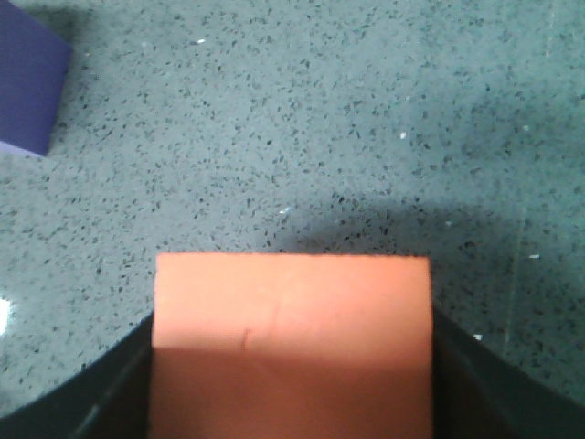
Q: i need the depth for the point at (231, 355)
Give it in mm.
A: 92
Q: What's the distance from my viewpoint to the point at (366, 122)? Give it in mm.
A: 197
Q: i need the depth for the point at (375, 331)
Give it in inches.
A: 3.6
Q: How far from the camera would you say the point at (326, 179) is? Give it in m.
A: 0.197
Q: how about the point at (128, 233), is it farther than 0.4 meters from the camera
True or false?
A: false
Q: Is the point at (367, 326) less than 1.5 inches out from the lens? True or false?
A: false
